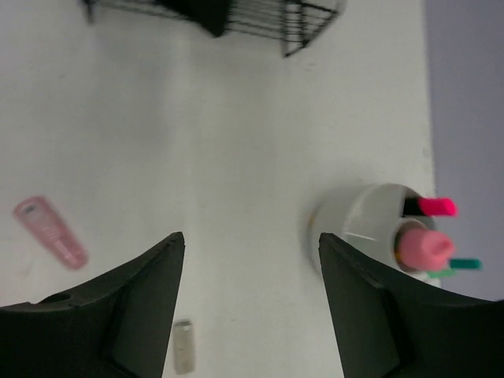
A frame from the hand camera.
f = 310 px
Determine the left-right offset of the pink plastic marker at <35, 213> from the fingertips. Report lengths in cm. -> 22 centimetres to the left
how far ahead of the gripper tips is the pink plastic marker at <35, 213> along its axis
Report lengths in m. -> Approximately 0.11 metres
